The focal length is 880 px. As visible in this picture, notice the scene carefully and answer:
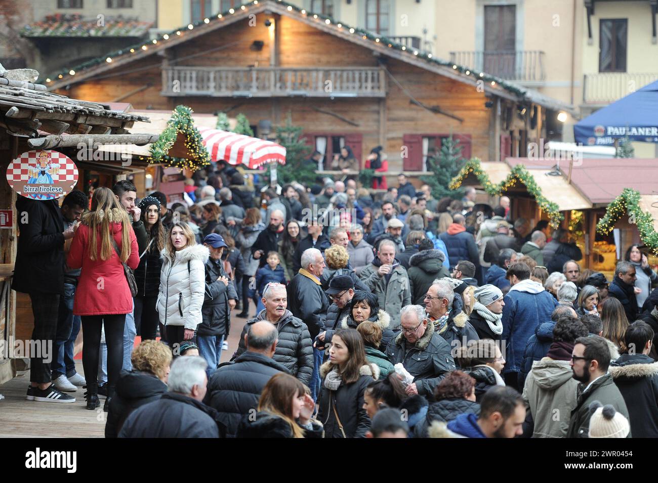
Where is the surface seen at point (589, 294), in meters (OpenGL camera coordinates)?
(2.59, -0.53, -8.74)

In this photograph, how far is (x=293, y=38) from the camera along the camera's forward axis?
27.7 meters

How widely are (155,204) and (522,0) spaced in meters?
27.3

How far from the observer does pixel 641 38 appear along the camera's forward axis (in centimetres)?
3297

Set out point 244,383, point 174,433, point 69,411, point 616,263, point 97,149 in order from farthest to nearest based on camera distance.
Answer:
point 616,263 → point 97,149 → point 69,411 → point 244,383 → point 174,433

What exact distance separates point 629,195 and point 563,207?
4.28 ft

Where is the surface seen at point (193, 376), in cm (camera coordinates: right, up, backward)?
(-74, -73, -480)

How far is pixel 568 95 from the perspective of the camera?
3297 centimetres

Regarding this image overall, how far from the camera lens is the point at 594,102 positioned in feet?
107

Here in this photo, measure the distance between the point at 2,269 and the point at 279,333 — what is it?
286cm

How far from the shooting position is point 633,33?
32969 millimetres

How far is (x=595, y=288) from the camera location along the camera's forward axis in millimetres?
9211

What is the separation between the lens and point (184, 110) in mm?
11297

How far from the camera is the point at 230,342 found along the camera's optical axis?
12680 mm

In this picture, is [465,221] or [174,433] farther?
[465,221]

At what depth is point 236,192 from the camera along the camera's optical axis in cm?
1681

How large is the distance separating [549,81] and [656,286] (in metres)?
24.0

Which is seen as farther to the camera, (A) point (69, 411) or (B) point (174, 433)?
(A) point (69, 411)

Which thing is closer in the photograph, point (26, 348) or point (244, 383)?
point (244, 383)

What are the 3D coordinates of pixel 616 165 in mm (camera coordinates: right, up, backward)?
(4329, 1150, -13258)

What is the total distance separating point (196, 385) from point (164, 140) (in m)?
5.90

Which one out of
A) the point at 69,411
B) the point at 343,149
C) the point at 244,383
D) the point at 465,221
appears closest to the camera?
the point at 244,383

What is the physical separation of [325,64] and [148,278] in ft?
66.2
